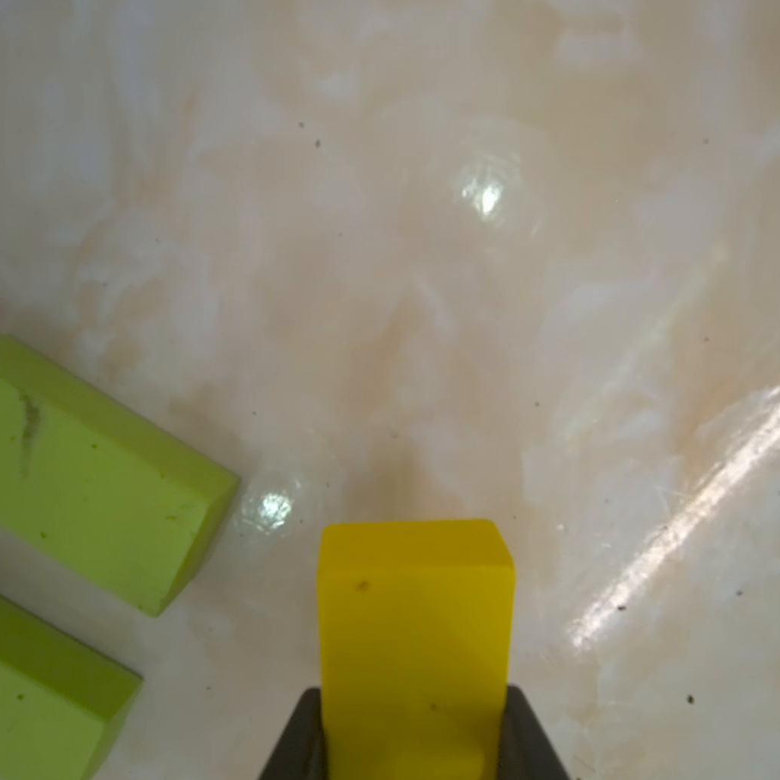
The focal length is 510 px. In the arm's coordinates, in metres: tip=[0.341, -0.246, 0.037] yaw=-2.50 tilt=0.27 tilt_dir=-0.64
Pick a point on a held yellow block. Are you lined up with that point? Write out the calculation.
Held yellow block: pixel (414, 680)
Going straight down, the gripper lands at: (416, 719)
Offset right in the image: about 0.001 m
Offset up in the image: about 0.017 m
Image right, in the arm's axes = (cos(yaw), sin(yaw)) = (cos(-2.50), sin(-2.50)) = (-0.801, -0.598)
Image up, in the arm's axes = (-sin(yaw), cos(yaw)) = (0.598, -0.801)
Move = offset right * image right + offset up * image up = 0.001 * (-0.801, -0.598) + 0.017 * (0.598, -0.801) = (0.009, -0.014) m
New position = tip + move = (0.341, -0.246) + (0.009, -0.014) = (0.350, -0.260) m
Length of the move = sqrt(0.009^2 + (-0.014)^2) = 0.017 m
Lined up (within 0.02 m)? 0.017 < 0.02, so yes
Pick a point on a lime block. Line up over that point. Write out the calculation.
Lime block: pixel (65, 467)
Going straight down, the gripper lands at: (416, 719)
Offset right in the image: about -0.072 m
Offset up in the image: about 0.041 m
Image right, in the arm's axes = (cos(yaw), sin(yaw)) = (cos(-2.50), sin(-2.50)) = (-0.801, -0.598)
Image up, in the arm's axes = (-sin(yaw), cos(yaw)) = (0.598, -0.801)
Move = offset right * image right + offset up * image up = -0.072 * (-0.801, -0.598) + 0.041 * (0.598, -0.801) = (0.082, 0.010) m
New position = tip + move = (0.341, -0.246) + (0.082, 0.010) = (0.423, -0.236) m
Length of the move = sqrt(0.082^2 + 0.010^2) = 0.083 m
Lined up before the move (within 0.02 m)? 0.083 >= 0.02, so no
